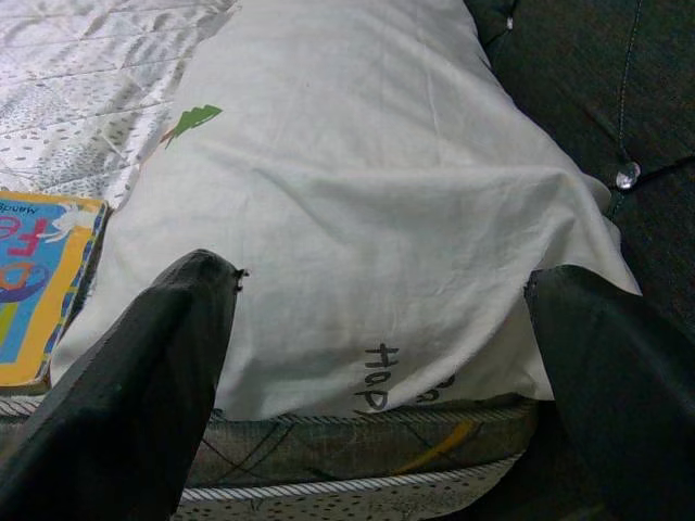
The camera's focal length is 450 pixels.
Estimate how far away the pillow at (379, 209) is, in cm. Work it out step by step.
True size ≈ 28.2 cm
Edge pixels: (124, 209), (598, 209)
Size in the image = 598 − 124 = 474 px
Distance = focal length × true size / size in the image = 450 × 28.2 / 474 = 26.8 cm
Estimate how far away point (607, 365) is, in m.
0.073
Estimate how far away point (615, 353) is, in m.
0.071
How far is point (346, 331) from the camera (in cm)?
24.6
